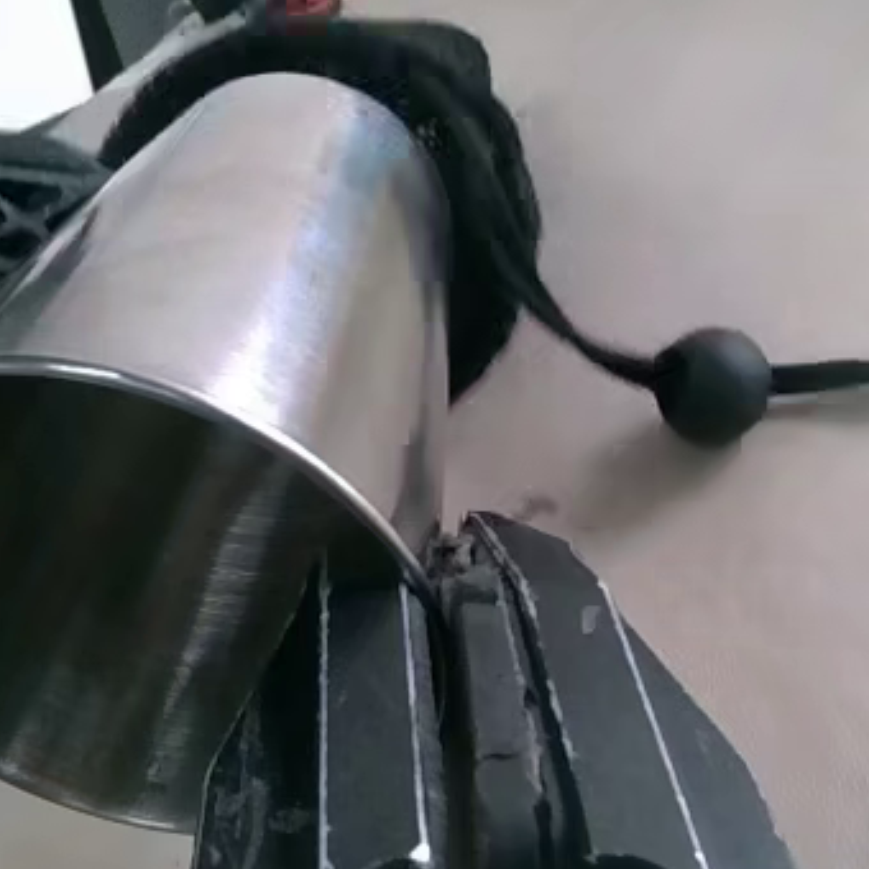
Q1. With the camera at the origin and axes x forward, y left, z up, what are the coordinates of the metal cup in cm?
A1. (7.4, 1.0, 0.7)

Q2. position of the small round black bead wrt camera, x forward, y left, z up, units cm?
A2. (14.2, -5.6, 0.9)

